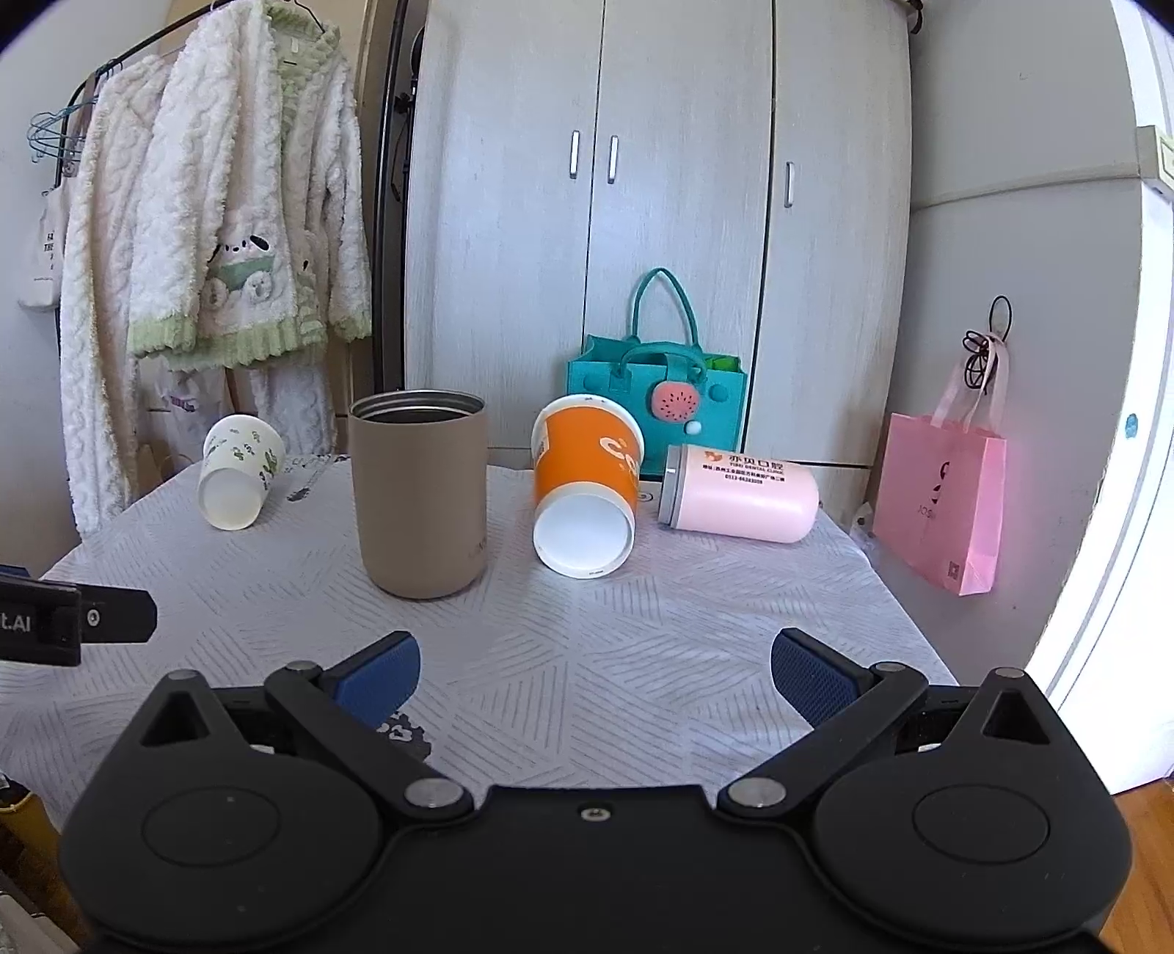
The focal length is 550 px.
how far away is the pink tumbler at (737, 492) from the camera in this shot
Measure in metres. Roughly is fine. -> ~0.36 metres
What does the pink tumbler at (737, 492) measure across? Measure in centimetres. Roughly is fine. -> ~6 centimetres
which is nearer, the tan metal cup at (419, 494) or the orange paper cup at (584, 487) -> The tan metal cup
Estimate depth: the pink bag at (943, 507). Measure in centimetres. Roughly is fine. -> ~77 centimetres
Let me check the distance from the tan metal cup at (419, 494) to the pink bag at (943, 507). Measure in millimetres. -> ~841 millimetres
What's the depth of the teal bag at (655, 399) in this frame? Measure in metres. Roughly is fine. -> ~0.82 metres
